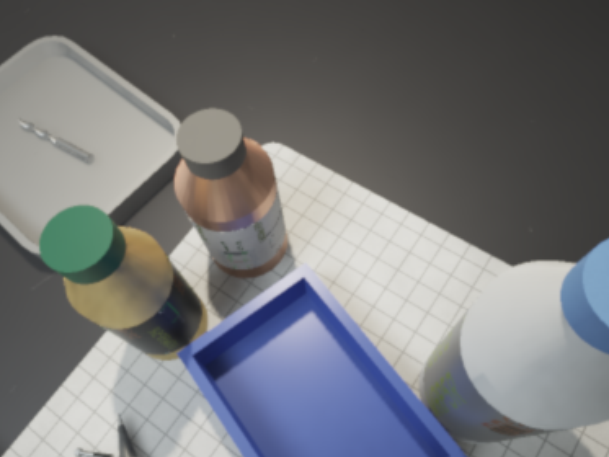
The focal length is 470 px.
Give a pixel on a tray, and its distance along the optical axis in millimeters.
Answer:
(320, 417), 254 millimeters

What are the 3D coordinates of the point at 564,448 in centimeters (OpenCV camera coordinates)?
(13.9, 11.8, 24.3)

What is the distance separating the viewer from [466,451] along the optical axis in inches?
9.63

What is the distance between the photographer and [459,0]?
1.330 ft

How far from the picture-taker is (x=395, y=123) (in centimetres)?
35.2

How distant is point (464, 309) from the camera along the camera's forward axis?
283 mm

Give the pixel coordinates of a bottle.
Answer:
[564,341]

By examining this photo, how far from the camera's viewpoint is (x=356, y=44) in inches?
15.36

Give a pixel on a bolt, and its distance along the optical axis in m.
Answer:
(92, 454), 0.250 m

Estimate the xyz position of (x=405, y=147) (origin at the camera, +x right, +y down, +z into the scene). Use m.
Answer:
(0.070, -0.054, 0.342)

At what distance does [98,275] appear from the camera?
187 mm

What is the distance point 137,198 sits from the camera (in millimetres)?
325

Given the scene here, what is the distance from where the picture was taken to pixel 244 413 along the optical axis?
0.257 meters
